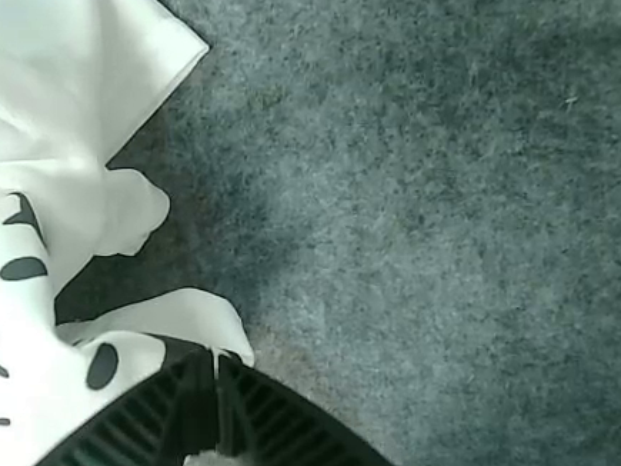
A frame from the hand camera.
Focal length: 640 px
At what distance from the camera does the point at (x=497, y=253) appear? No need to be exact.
around 23 cm
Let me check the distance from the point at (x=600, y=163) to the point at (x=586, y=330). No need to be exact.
around 6 cm
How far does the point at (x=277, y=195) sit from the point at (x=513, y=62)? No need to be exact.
around 9 cm
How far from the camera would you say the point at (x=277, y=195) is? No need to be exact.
around 23 cm
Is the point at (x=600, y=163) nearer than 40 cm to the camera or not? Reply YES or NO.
YES
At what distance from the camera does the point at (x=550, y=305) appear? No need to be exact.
around 23 cm
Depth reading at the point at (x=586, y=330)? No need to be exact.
around 23 cm
